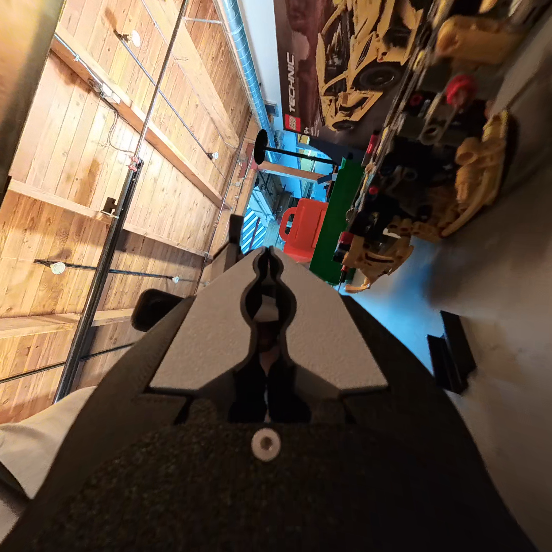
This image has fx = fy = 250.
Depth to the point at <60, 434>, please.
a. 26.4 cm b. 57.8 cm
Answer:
a
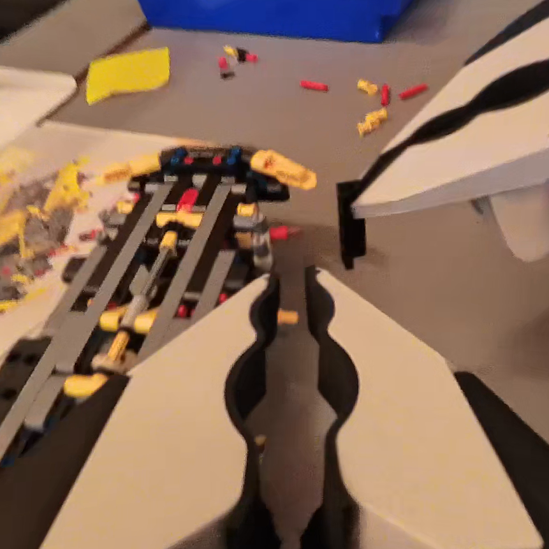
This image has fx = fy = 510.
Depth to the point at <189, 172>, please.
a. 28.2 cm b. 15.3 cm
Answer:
a
